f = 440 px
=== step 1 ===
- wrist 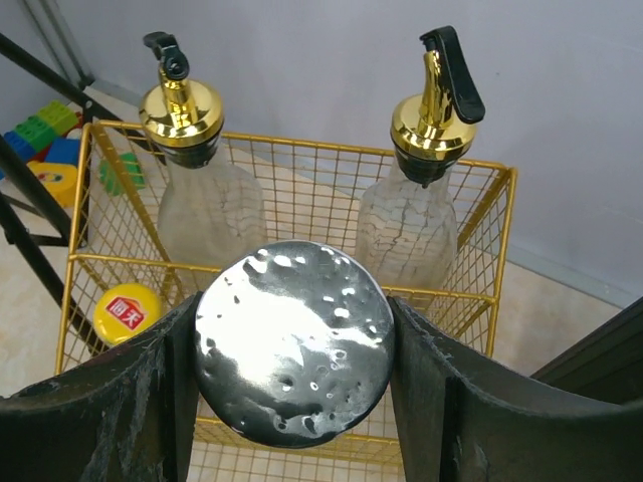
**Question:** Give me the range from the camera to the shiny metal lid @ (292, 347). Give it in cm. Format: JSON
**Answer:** {"value_cm": 11.7}

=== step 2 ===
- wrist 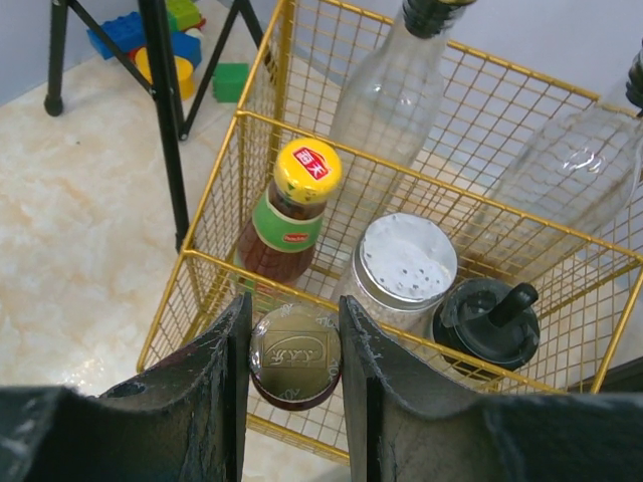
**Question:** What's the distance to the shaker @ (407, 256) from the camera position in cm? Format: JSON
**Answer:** {"value_cm": 24.3}

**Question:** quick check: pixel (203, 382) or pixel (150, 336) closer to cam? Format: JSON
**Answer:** {"value": "pixel (203, 382)"}

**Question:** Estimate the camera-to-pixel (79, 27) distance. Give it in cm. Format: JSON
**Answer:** {"value_cm": 53.9}

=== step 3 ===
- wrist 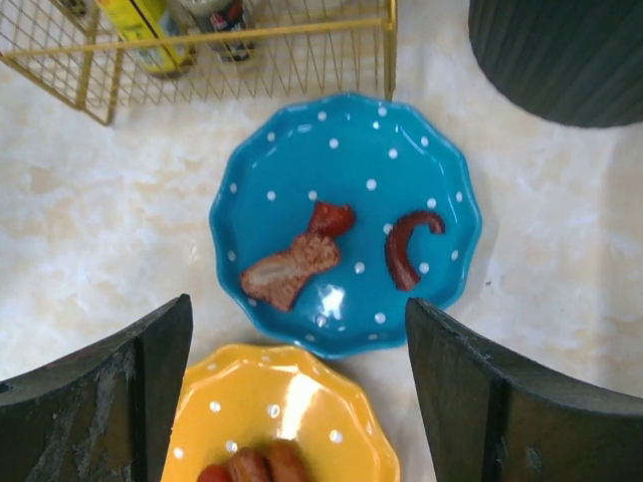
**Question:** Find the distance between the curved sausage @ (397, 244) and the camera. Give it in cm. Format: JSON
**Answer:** {"value_cm": 30.8}

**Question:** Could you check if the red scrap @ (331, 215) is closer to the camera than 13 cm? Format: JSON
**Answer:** {"value": false}

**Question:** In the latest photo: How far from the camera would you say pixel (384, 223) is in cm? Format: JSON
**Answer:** {"value_cm": 32.8}

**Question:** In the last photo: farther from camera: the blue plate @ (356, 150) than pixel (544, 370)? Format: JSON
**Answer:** {"value": true}

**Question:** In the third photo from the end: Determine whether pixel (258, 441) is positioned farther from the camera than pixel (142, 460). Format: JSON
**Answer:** {"value": true}

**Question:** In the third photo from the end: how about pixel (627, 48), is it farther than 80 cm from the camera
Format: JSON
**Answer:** {"value": false}

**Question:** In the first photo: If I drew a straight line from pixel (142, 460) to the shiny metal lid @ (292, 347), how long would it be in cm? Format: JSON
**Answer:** {"value_cm": 4.9}

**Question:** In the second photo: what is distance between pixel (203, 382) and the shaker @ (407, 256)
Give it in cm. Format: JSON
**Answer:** {"value_cm": 18.0}

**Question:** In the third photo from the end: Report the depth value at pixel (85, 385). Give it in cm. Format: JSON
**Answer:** {"value_cm": 7.4}

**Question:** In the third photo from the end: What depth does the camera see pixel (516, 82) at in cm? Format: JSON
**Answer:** {"value_cm": 36.8}

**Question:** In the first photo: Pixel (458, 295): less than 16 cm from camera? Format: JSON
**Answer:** {"value": false}

